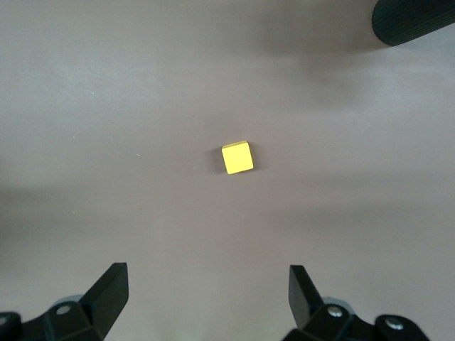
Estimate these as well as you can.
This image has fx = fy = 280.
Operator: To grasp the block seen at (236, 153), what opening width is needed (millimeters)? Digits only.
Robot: 49
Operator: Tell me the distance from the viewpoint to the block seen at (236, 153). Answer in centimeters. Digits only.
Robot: 50.4
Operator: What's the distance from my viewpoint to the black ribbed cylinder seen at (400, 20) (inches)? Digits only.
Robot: 17.1
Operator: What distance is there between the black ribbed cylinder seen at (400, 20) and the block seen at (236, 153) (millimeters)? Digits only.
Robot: 339
